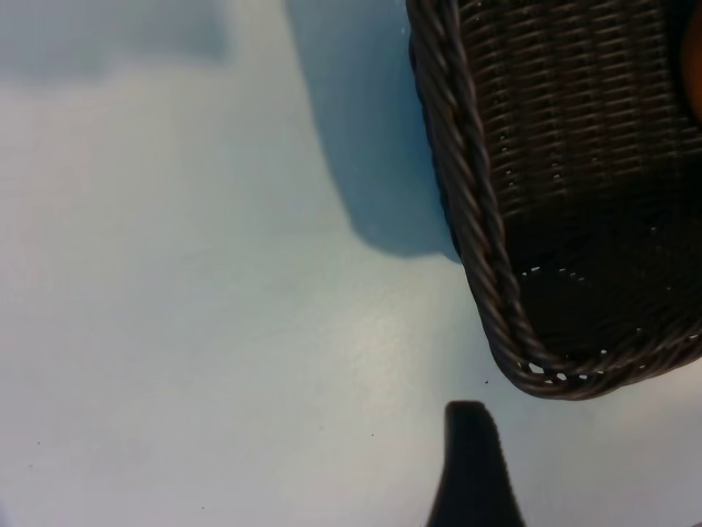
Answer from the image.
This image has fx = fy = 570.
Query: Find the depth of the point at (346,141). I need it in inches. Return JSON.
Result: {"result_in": 10.8}
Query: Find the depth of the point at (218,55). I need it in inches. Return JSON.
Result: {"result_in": 9.9}
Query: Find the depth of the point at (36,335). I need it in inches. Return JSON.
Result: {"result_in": 10.2}
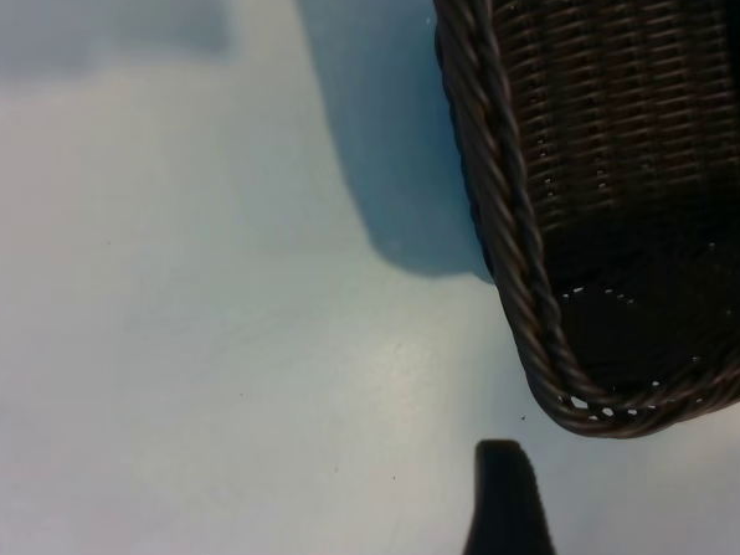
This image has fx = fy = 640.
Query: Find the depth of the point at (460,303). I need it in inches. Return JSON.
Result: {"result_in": 12.0}
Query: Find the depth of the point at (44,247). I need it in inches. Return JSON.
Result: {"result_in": 9.9}
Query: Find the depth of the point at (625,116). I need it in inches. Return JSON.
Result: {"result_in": 11.1}
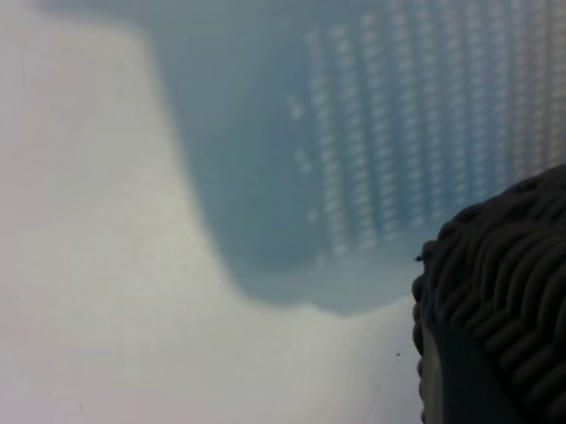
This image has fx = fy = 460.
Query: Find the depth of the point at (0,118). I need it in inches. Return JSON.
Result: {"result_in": 5.8}
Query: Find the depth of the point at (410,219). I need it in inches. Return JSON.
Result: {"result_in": 9.2}
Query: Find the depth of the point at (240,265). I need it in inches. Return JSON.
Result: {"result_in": 8.1}
